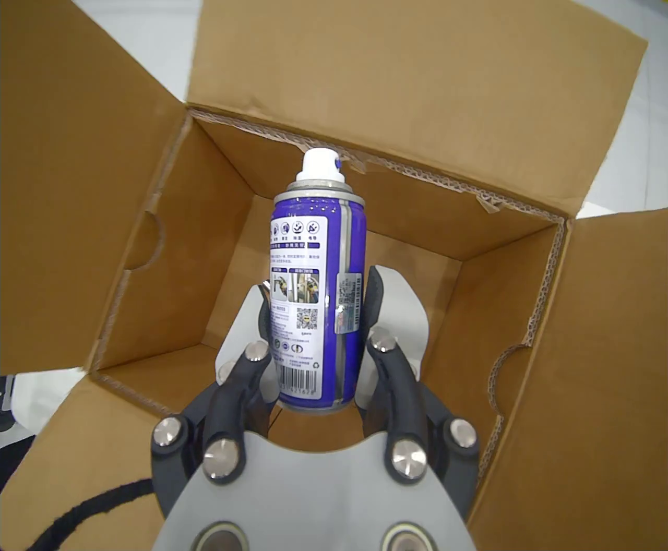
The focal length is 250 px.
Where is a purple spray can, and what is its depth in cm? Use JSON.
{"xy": [313, 293], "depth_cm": 9.7}
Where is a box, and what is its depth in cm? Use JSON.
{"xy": [396, 72], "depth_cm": 15.5}
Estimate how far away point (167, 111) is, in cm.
18.4
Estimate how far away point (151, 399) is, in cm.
19.9
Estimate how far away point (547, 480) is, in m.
0.131
